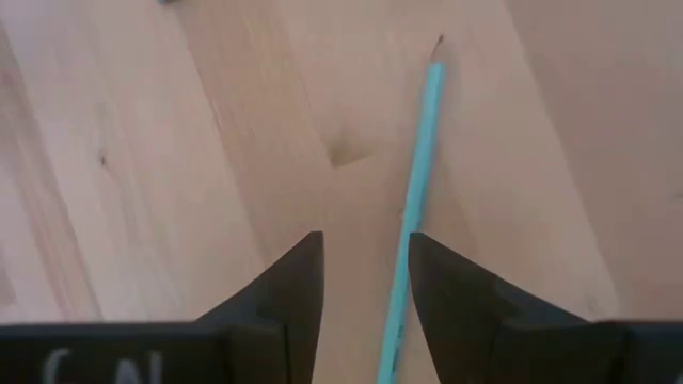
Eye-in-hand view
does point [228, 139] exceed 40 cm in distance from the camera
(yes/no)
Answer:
No
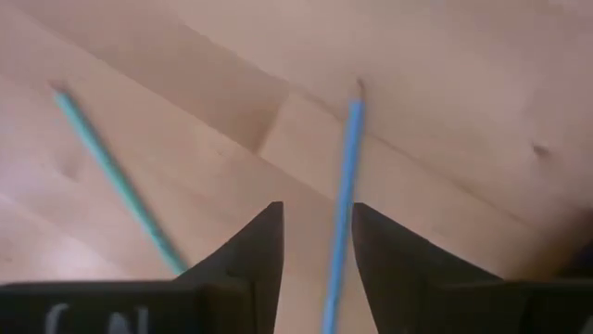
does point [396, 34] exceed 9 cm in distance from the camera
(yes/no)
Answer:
Yes
